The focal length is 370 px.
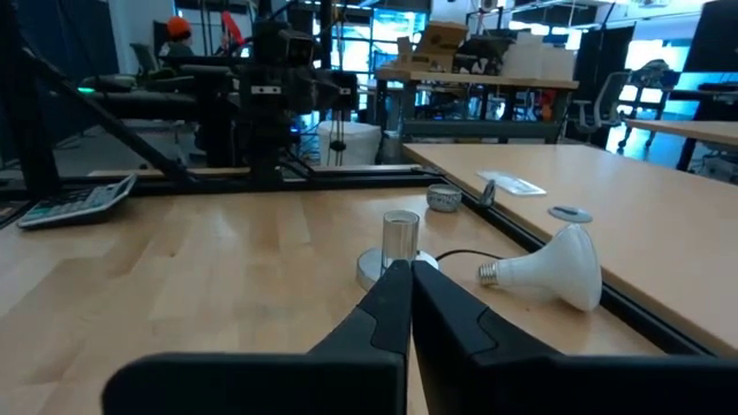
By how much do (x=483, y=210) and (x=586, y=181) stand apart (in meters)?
0.416

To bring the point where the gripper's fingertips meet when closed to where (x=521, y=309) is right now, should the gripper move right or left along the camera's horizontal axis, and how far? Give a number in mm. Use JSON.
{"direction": "right", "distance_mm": 150}

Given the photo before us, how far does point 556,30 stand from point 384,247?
5.338m

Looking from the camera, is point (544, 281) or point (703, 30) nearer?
point (544, 281)

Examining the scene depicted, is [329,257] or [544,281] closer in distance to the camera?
[544,281]

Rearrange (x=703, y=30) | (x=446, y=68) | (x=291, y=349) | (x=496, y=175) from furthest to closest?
1. (x=703, y=30)
2. (x=446, y=68)
3. (x=496, y=175)
4. (x=291, y=349)

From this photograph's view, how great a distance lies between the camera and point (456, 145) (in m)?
1.234

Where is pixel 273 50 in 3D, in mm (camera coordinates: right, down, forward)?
(-155, -251, 590)

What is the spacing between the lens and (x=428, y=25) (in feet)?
6.983

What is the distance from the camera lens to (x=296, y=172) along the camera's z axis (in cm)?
74.4

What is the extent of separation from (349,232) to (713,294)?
458 mm

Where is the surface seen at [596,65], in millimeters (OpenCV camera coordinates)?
(2693, -1730, 4462)

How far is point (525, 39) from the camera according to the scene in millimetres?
2353

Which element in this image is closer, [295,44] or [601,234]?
[295,44]

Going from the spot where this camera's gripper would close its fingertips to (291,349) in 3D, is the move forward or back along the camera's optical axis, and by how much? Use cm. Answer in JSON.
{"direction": "forward", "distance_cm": 22.0}

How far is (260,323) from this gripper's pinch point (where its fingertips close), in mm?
292

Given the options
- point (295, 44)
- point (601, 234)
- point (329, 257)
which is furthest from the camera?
point (601, 234)

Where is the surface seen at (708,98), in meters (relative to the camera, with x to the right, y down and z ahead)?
(3.551, -1.171, 3.928)

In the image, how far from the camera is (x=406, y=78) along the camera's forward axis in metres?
2.178

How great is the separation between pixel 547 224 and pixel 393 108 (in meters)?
2.058

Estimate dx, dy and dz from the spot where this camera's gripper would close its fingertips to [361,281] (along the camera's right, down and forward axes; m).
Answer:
(-0.022, 0.064, 0.318)

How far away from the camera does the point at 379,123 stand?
2671mm

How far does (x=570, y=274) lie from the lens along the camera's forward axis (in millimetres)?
384

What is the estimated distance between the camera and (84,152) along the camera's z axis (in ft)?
9.896

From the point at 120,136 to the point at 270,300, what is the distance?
441mm

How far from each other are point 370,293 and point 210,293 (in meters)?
0.368

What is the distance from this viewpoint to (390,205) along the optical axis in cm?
66.9
